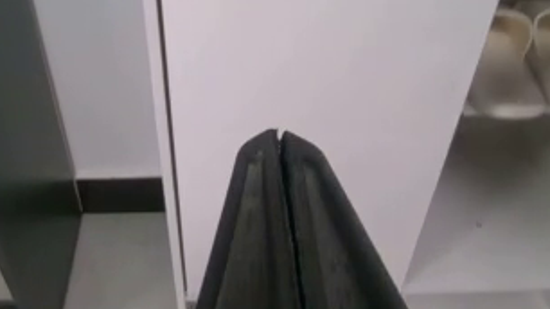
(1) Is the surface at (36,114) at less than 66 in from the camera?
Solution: Yes
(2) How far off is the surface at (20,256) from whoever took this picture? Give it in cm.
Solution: 70
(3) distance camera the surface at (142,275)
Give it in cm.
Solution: 91
